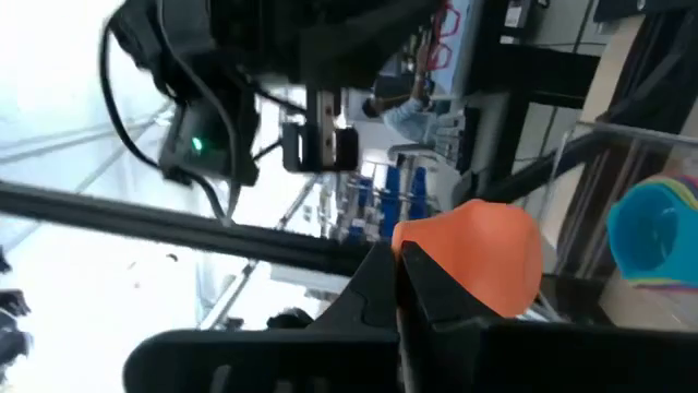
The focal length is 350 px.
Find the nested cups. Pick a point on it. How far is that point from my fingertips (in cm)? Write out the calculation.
Where the fingertips would meet: at (387, 258), depth ≈ 10.9 cm
Nested cups: at (654, 234), depth ≈ 26.0 cm
Forward = object depth − fingertip depth = 26.0 − 10.9 = 15.1 cm
Right of the fingertips ≈ 21.4 cm
Down from the fingertips ≈ 0.8 cm
Total distance = √(forward² + right² + down²) = √(15.1² + 21.4² + 0.8²) = 26.2 cm
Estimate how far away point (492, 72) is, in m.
0.68
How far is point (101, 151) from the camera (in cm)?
248.6
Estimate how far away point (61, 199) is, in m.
0.40
